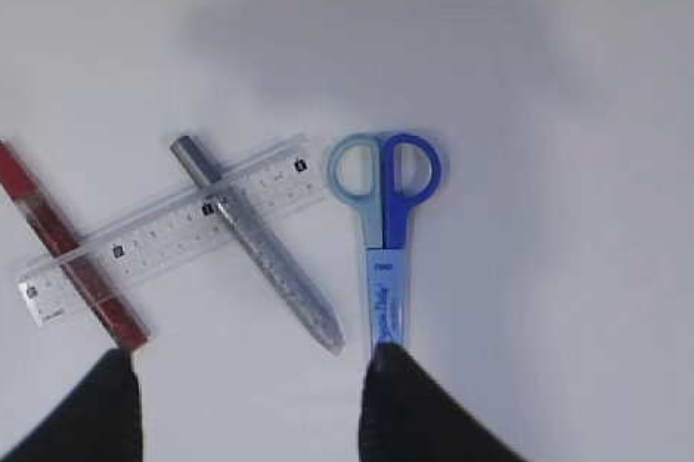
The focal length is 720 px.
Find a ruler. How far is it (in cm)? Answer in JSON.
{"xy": [180, 228], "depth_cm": 35.5}
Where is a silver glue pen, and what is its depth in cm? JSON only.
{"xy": [253, 233], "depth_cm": 35.2}
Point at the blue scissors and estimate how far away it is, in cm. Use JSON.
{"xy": [384, 208], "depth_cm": 34.8}
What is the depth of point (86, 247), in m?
0.364
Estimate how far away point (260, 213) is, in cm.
35.0
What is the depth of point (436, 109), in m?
0.349
